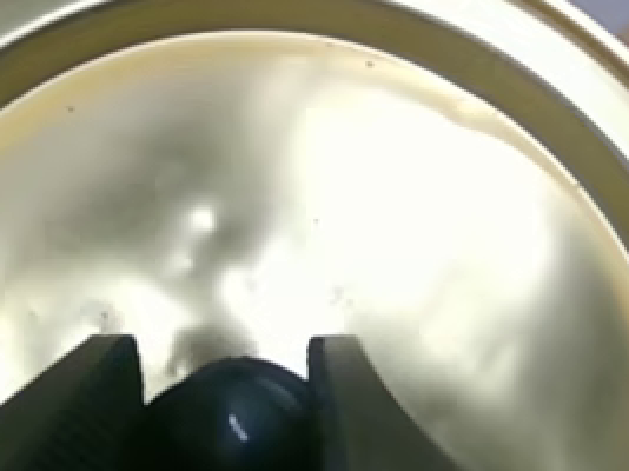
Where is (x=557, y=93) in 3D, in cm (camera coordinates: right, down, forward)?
(3.9, -2.3, 14.7)

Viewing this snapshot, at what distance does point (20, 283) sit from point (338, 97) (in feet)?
0.20

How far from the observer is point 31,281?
155 millimetres

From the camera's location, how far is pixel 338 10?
0.504 ft

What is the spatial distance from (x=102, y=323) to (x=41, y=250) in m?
0.02

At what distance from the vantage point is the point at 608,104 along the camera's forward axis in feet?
0.48

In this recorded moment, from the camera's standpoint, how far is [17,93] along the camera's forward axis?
158mm

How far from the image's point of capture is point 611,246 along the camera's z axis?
15.1 cm

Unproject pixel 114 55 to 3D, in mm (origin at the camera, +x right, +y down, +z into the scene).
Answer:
(-35, -32, 159)

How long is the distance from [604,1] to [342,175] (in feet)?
1.27

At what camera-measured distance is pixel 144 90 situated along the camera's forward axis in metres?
0.16

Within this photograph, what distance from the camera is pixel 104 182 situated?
6.15 inches

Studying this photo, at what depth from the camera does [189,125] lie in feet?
0.51

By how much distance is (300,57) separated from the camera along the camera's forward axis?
0.16 meters

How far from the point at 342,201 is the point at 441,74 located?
2.8 centimetres

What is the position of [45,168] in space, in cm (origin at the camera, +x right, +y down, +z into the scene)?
(-4.6, -1.2, 15.7)
